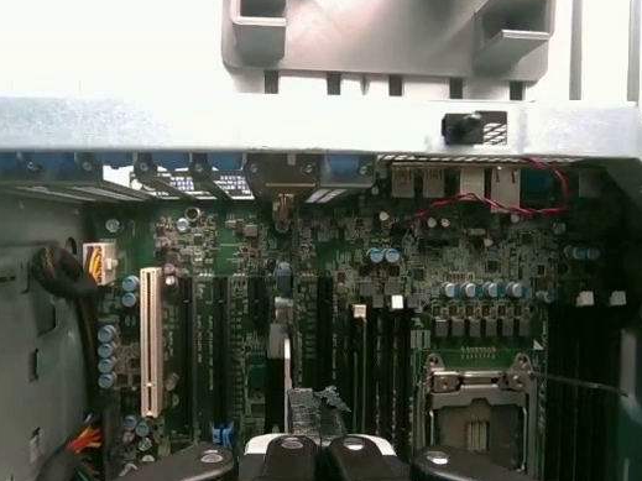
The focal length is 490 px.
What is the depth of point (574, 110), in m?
0.144
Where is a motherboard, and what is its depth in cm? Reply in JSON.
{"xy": [397, 298], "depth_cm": 27.7}
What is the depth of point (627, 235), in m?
0.294
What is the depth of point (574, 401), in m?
0.301
